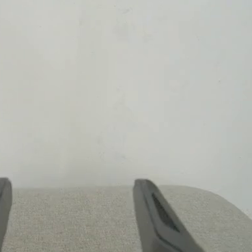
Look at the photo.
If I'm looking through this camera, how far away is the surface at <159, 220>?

0.088 m

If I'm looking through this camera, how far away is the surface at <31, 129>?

0.523 m

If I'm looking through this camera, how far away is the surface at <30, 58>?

0.481 m

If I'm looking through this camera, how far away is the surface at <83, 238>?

0.331 m

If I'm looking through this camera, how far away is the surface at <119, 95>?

0.542 m

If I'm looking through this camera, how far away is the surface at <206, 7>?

0.526 m

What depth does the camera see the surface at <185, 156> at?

0.621 m

